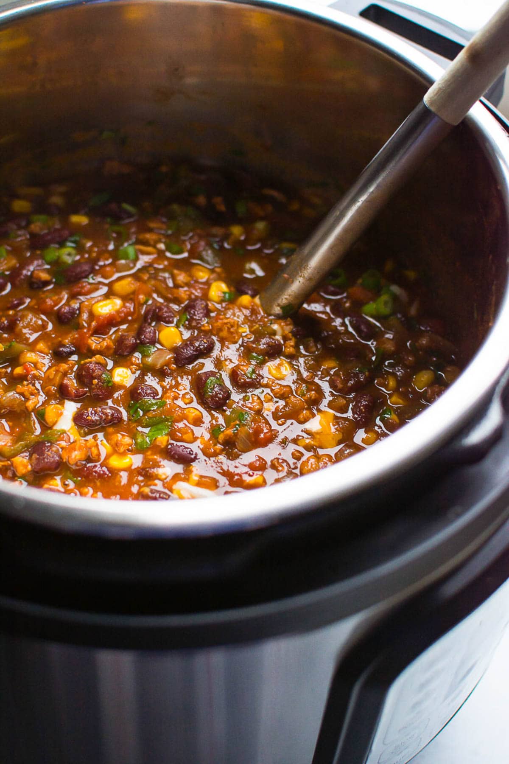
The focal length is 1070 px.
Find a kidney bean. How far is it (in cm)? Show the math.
Location: (98, 416)
Edges: (74, 419), (121, 414)
Size in pixels = √((121 − 74)² + (419 − 414)²) = 47 px
Real size ≈ 1.8 cm
Distance from the camera = focal length × real size / size in pixels = 1070 × 1.8 / 47 = 41.0 cm
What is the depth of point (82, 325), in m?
0.441
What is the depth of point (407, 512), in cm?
29.0
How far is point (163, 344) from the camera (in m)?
0.435
